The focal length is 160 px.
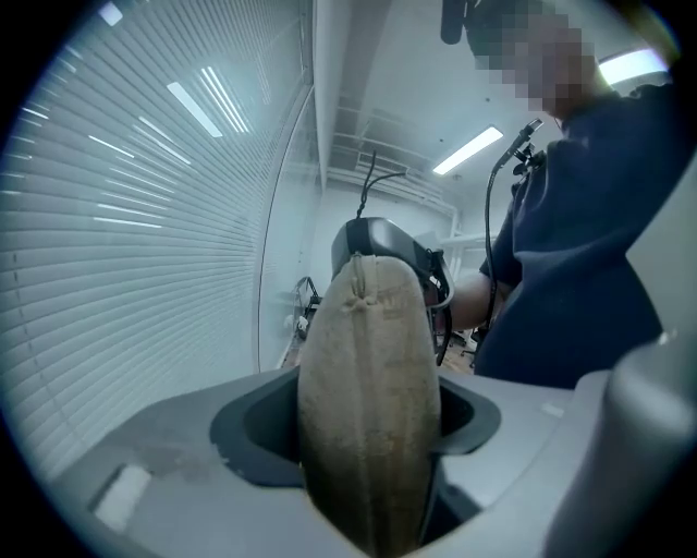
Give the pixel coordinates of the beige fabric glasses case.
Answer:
(368,392)

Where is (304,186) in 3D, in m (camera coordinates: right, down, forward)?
(-0.517, -0.996, 1.530)

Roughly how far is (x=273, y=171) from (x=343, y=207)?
264.2cm

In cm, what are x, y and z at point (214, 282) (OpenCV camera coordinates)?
(-51.1, 0.0, 49.4)

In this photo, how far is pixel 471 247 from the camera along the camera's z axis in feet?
10.410

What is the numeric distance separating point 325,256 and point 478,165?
136.12 inches

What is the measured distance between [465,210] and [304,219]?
357.5 cm

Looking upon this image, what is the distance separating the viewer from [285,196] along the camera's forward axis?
1.073 meters

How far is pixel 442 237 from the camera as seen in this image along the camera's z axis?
3.735 m

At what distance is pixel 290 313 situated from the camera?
1976mm

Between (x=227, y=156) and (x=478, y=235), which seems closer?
(x=227, y=156)

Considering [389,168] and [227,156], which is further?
[389,168]

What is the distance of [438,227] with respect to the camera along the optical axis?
366.7cm

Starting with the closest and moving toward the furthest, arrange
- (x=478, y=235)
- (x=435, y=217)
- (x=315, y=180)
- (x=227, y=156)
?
(x=227, y=156), (x=315, y=180), (x=478, y=235), (x=435, y=217)

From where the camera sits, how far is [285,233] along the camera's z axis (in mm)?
1278

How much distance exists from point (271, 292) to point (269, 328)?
11.92 inches

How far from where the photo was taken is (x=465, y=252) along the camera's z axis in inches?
132.67

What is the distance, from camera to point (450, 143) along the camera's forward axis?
2019 mm
